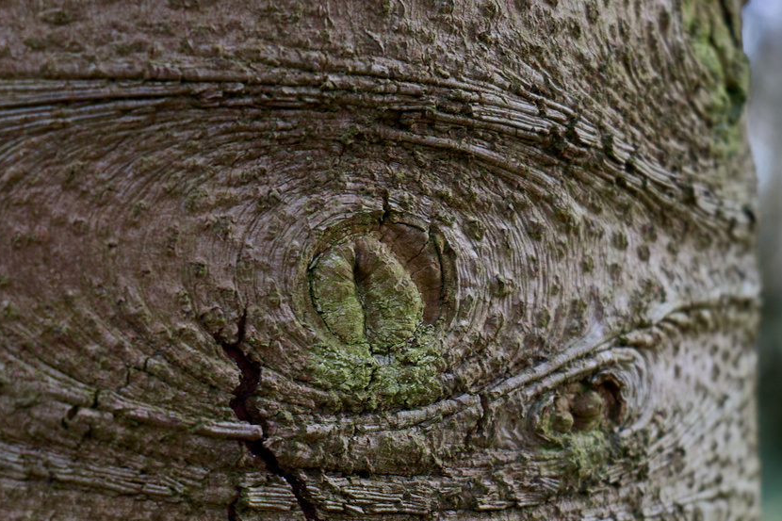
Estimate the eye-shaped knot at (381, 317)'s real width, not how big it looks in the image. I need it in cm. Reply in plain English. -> The eye-shaped knot at (381, 317) is approximately 3.6cm in width.
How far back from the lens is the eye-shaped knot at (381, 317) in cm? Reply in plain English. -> The distance from the camera to the eye-shaped knot at (381, 317) is 40.5cm.
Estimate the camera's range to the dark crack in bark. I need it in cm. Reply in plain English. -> The range from the camera to the dark crack in bark is 39.2cm.
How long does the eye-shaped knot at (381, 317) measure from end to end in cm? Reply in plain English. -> Physically, the eye-shaped knot at (381, 317) is about 5.4cm in length.
